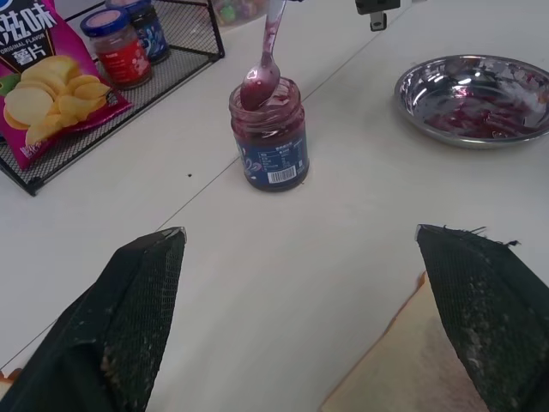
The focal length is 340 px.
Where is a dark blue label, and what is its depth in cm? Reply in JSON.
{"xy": [279, 165], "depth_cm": 26.5}
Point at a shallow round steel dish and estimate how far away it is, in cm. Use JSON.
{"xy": [473, 102], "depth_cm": 32.4}
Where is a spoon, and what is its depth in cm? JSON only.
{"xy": [262, 81], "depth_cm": 23.6}
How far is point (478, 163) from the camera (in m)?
0.279
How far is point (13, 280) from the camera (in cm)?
27.4
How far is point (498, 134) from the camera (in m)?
0.293
